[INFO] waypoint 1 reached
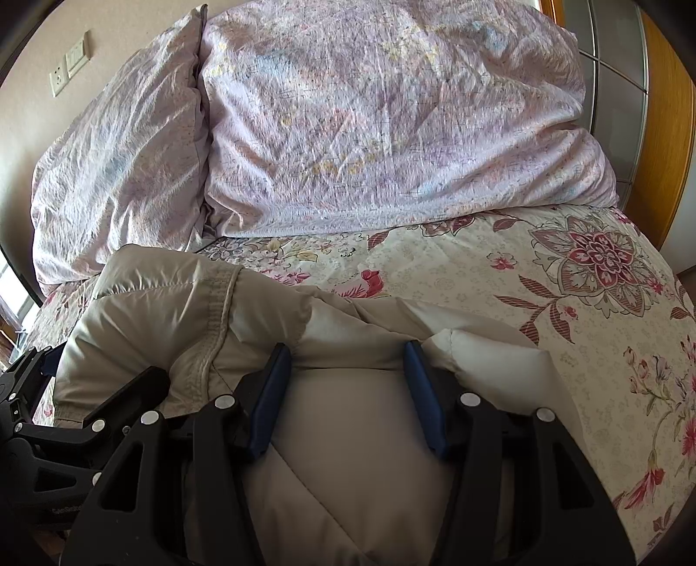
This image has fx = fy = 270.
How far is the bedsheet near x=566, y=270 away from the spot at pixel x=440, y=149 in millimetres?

171 mm.

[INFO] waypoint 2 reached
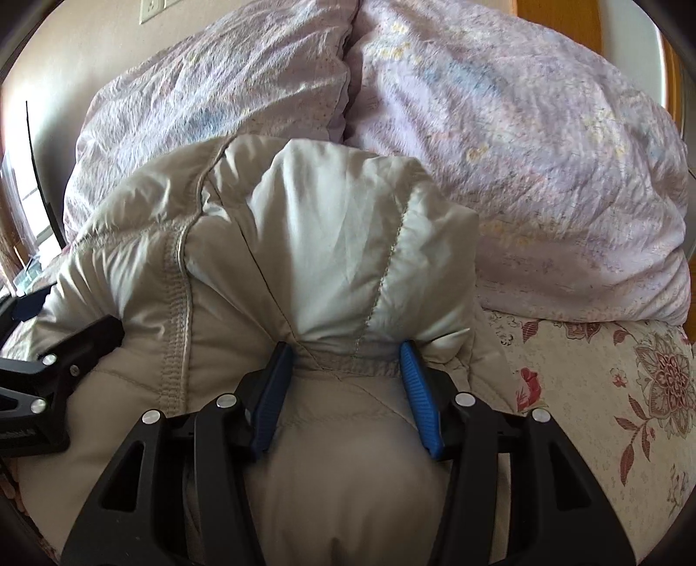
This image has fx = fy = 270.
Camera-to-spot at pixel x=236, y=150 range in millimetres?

132 mm.

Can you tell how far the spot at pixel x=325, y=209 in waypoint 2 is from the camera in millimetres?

112 mm.

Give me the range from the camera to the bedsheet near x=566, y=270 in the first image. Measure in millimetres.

186 mm.

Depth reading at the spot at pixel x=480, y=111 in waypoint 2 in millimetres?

167 mm.

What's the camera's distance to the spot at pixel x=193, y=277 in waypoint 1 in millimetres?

117 mm.

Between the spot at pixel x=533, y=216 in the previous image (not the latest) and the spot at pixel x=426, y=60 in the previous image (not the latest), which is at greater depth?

The spot at pixel x=533, y=216 in the previous image (not the latest).

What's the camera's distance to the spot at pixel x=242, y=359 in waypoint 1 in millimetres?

112 mm.

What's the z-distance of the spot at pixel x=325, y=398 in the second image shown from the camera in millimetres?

113 mm.

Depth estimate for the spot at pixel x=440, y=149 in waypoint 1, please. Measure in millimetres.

236 mm.

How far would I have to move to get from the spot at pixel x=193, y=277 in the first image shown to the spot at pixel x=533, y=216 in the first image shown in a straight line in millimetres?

325 mm.

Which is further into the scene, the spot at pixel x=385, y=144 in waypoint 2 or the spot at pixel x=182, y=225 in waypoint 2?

The spot at pixel x=385, y=144 in waypoint 2.

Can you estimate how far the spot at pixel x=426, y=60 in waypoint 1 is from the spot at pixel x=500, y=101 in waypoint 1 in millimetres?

88 mm.

